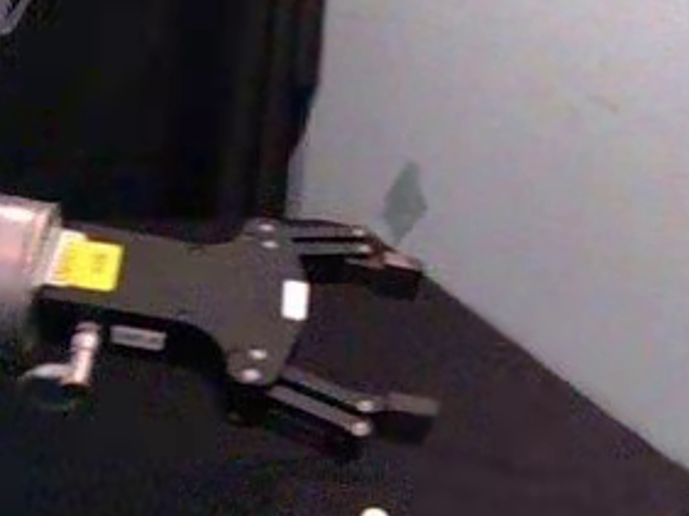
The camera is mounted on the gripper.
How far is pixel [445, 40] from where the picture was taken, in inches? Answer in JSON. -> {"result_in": 30.7}
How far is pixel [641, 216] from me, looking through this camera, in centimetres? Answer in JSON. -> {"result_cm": 59.2}
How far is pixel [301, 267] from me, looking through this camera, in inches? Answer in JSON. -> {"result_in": 15.5}
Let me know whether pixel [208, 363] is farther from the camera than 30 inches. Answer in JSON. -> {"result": false}
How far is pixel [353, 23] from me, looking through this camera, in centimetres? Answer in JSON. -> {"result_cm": 91.8}
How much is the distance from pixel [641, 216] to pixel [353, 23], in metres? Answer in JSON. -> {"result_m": 0.419}
